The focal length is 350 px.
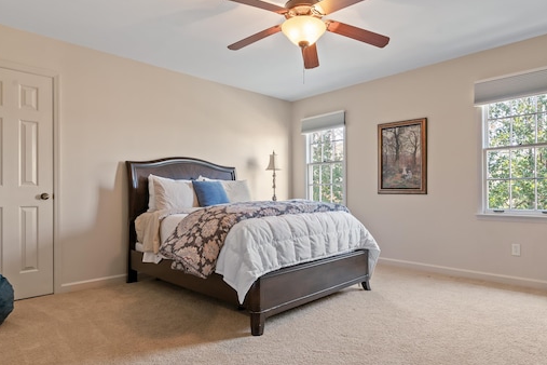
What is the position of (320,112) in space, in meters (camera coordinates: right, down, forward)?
(0.74, -1.06, 5.38)

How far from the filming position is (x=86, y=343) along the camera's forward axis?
7.59 ft

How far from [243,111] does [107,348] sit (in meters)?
3.65

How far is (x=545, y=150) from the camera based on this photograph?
3303 mm

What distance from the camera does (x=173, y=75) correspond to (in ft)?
14.6

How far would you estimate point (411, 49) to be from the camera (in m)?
3.66

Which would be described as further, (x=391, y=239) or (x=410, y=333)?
(x=391, y=239)

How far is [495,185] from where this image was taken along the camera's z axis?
3.63m

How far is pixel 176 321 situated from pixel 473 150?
341 centimetres

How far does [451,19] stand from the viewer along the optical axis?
3018 mm

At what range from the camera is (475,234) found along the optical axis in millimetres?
3701

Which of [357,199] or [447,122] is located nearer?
[447,122]

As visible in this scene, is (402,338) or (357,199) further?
(357,199)

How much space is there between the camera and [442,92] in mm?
3995

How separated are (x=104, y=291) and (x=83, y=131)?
1638 millimetres

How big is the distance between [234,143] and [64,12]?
8.08ft

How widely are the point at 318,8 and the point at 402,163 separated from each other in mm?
2571

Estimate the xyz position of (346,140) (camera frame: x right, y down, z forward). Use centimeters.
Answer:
(106, -59, 500)

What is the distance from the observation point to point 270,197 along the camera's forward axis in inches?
218

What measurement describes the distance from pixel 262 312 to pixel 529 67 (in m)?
3.44

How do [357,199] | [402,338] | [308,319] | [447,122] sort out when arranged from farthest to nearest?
[357,199]
[447,122]
[308,319]
[402,338]

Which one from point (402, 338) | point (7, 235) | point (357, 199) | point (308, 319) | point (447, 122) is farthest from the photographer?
point (357, 199)

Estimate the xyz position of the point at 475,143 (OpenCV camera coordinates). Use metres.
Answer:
(2.21, -0.43, 3.72)
